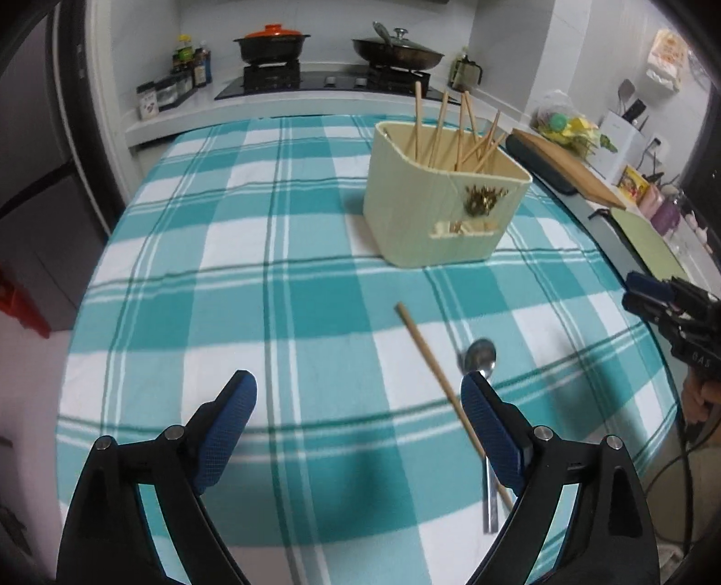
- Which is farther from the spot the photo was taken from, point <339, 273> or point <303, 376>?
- Point <339, 273>
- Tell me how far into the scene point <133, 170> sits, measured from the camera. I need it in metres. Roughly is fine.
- Around 0.52 metres
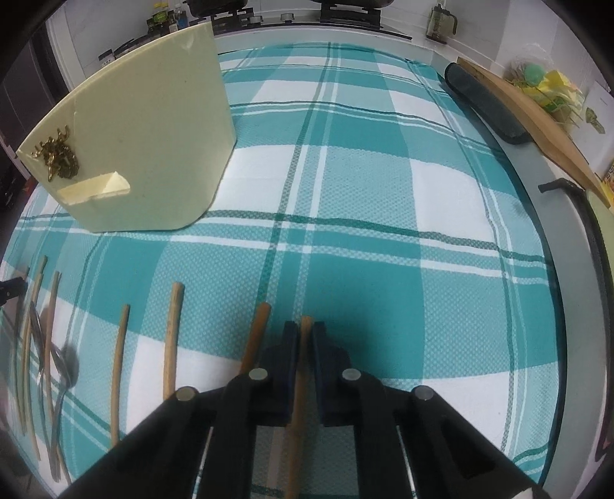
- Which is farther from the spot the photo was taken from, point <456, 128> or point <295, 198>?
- Point <456, 128>
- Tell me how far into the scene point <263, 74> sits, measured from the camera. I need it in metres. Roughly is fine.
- Around 0.28 metres
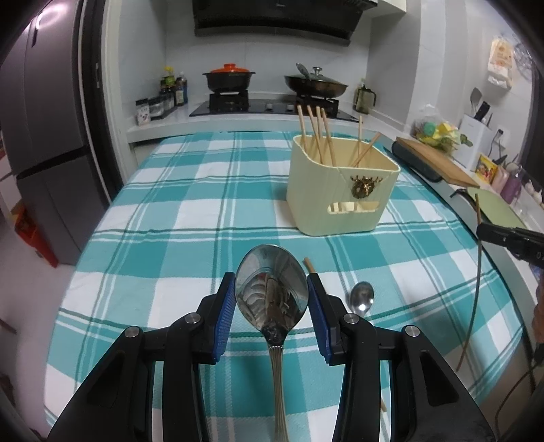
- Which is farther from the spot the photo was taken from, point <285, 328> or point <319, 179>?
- Point <319, 179>
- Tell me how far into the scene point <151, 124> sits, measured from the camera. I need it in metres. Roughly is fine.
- Around 0.66 metres
